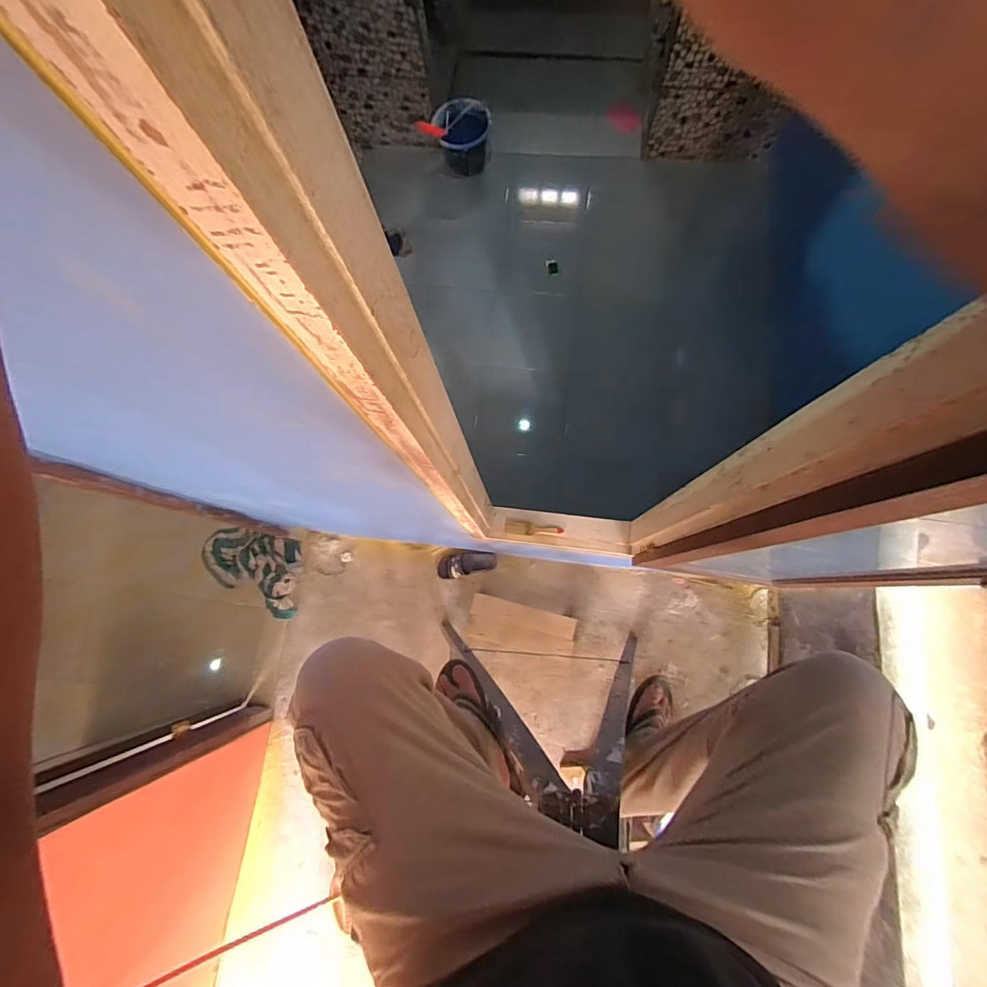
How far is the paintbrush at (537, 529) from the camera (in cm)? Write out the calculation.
Opposite edges: (504, 526), (564, 533)
True size across the line of sight ≈ 19.0 cm
Size in pixels = √((564 − 504)² + (533 − 526)²) = 60 px
Focal length ≈ 460 px
Depth = focal length × true size ÷ size in pixels = 460 × 19.0 ÷ 60 = 145.7 cm
